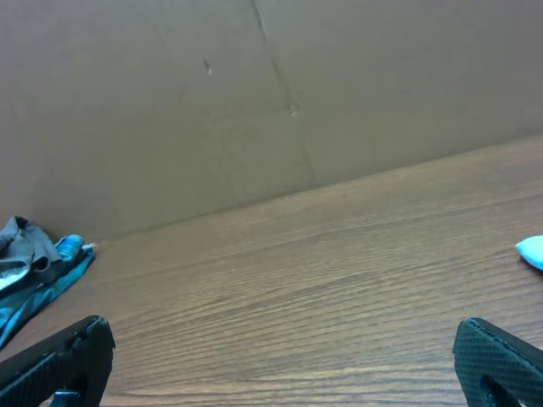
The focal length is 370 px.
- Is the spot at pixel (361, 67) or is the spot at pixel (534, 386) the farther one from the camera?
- The spot at pixel (361, 67).
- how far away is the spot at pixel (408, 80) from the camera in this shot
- I'd estimate 55.4 cm.
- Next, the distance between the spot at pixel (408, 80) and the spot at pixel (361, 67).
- They're about 7.6 cm apart.
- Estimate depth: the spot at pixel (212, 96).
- That's 60.4 cm.
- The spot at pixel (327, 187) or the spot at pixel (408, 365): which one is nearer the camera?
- Closer: the spot at pixel (408, 365)
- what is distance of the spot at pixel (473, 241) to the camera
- The spot at pixel (473, 241) sits about 38.8 cm away.
